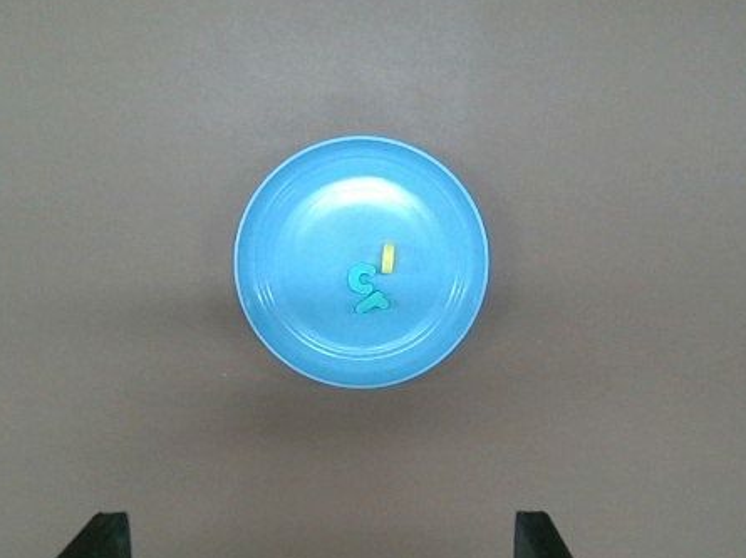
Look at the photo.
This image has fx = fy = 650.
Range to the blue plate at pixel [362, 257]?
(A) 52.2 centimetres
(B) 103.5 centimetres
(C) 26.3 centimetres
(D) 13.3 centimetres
A
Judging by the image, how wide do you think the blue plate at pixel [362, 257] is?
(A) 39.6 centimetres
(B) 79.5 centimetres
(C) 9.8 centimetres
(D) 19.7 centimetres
D
